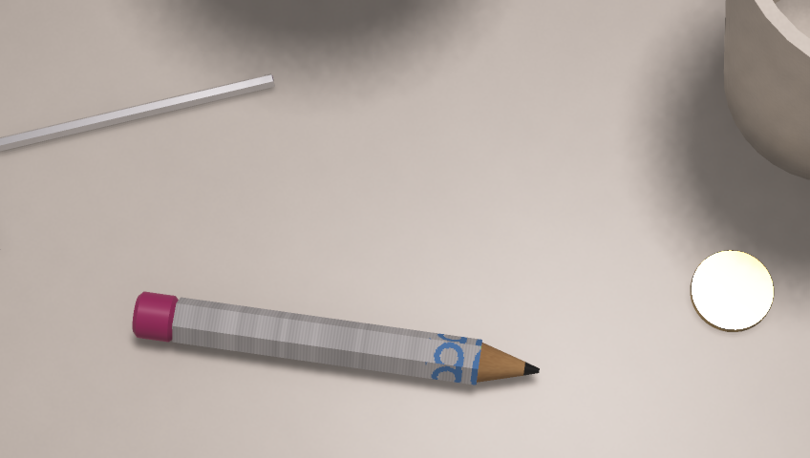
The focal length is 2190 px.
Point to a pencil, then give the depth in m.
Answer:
[322,340], 0.485 m

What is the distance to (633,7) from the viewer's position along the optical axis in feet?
1.70

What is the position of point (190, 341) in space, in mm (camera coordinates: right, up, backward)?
(-48, -25, -489)

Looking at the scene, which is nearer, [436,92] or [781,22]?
[781,22]

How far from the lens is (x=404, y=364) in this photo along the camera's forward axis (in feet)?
1.59

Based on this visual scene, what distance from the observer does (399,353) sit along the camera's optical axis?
48.4cm

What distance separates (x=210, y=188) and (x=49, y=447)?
70 mm

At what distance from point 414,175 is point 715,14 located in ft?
0.27

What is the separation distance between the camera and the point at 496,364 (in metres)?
0.48

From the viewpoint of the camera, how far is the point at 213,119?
51.1 cm

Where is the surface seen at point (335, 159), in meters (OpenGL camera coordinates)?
(-0.016, 0.016, -0.508)

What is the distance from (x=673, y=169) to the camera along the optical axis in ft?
1.66

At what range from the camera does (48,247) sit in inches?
19.78

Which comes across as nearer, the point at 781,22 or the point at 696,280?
the point at 781,22

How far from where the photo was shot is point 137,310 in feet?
1.60

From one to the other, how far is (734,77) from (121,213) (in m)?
0.14
